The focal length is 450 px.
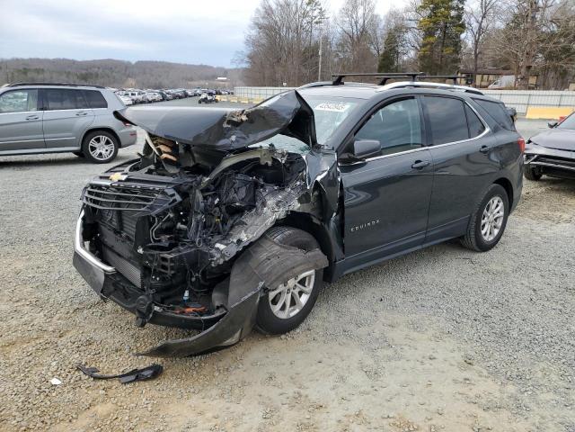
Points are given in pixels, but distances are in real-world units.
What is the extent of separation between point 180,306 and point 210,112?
1.51m

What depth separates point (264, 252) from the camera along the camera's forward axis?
305 centimetres

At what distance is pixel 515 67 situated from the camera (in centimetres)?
3847

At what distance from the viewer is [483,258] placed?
16.5 feet

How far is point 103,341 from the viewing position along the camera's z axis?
3.34 m

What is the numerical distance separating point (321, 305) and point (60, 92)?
914 centimetres

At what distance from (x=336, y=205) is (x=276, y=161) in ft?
1.88

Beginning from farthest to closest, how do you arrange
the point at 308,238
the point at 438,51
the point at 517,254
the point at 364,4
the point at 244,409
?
the point at 364,4 > the point at 438,51 > the point at 517,254 > the point at 308,238 > the point at 244,409

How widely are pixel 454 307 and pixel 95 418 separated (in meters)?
2.95

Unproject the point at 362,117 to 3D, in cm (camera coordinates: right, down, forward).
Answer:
(64, -84, 381)

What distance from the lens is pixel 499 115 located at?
5289 mm

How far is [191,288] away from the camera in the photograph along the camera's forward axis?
3090 millimetres

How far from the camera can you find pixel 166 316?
288 cm

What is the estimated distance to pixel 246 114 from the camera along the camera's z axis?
3420 millimetres

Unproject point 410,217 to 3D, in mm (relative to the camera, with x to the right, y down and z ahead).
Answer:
(1150, 13, 4180)

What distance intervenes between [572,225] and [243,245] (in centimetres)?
550

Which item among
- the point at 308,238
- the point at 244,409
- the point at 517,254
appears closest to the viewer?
the point at 244,409

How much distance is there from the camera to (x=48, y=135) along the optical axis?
1000 cm

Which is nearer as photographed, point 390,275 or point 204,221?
point 204,221

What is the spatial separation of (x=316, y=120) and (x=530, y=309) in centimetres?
252

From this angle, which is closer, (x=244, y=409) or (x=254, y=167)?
(x=244, y=409)

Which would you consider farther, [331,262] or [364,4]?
[364,4]

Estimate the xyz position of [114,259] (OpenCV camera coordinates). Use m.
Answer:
(-1.37, 0.35, 3.54)
